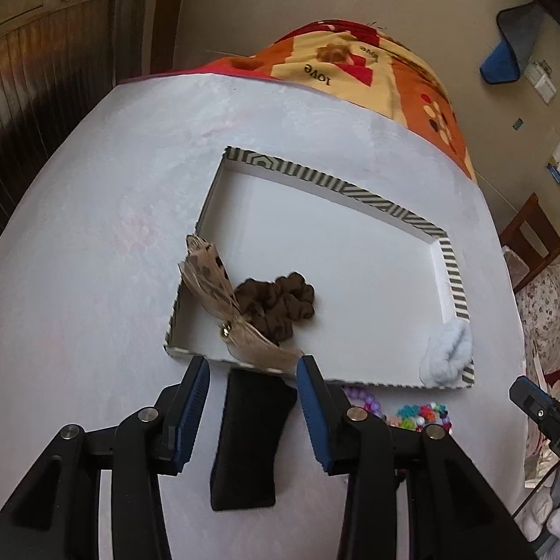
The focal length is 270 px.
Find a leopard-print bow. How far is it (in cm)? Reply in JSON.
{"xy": [204, 271], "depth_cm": 18.2}
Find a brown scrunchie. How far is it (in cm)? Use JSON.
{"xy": [272, 307], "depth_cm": 21.7}
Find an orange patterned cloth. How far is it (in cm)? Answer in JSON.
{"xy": [408, 95], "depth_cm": 39.6}
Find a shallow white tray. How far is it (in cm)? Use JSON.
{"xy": [381, 269], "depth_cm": 29.2}
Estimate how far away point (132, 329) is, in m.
0.20
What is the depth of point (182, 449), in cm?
6.9
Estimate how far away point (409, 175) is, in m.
0.36
